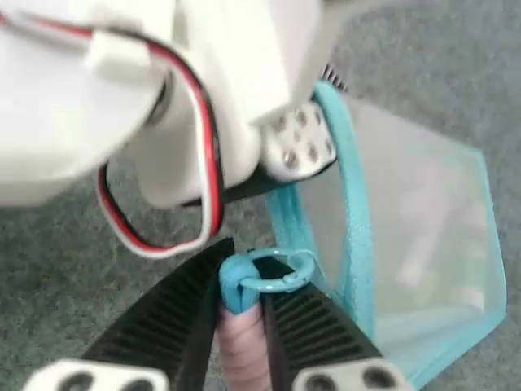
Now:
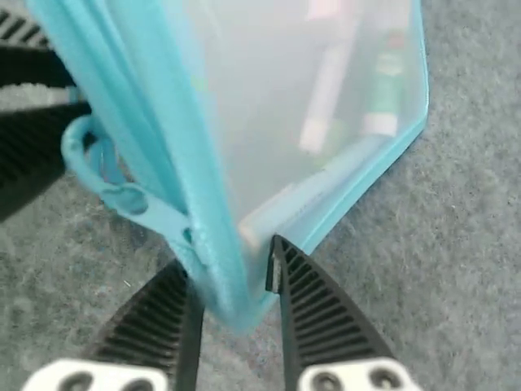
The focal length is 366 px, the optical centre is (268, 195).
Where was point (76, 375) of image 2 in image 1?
on the gripper
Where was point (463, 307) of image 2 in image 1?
out of view
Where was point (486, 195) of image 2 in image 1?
out of view
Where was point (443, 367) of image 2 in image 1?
out of view
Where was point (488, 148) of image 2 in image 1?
out of view
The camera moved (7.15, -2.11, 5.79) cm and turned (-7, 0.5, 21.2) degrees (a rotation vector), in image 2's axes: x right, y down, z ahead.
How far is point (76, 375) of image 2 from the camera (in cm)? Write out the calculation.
Match in image 1: it moves with the camera, so can't triangulate
Depth ~ 7.1 cm
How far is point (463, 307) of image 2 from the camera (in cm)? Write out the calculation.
Match in image 1: out of view, so can't triangulate
Depth ~ 22.5 cm
